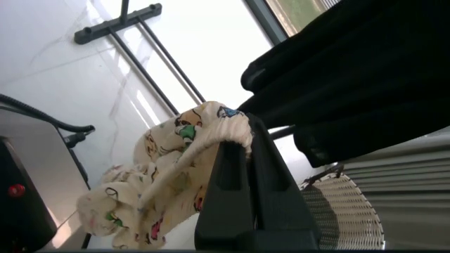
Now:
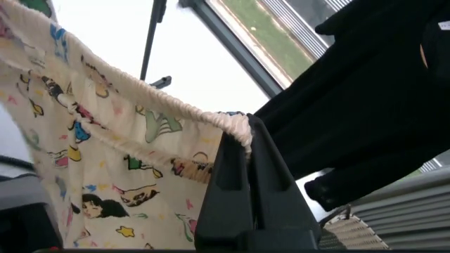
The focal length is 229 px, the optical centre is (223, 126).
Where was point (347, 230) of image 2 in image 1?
[334, 188]
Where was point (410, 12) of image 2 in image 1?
out of view
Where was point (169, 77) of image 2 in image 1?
[159, 5]
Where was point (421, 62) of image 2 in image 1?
out of view
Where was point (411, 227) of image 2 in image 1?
[395, 188]
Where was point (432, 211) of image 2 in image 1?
[419, 175]
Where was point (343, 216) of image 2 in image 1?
[334, 175]
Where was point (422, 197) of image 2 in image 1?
[414, 161]
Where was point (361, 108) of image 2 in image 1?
[380, 58]
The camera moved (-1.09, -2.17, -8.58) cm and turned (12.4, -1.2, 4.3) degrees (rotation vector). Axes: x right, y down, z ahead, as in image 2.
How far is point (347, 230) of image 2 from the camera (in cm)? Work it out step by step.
In image 1: (334, 188)
Lens distortion: small
With the camera's turn undone = (334, 188) rotated by (-12.4, 1.2, -4.3) degrees = (356, 237)
Parallax in x = 356 − 347 = 9 px, too small to triangulate
Depth by eye ≈ 92.6 cm
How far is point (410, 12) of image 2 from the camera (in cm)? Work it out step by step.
In image 1: out of view, so can't triangulate
Depth by eye ≈ 55.6 cm
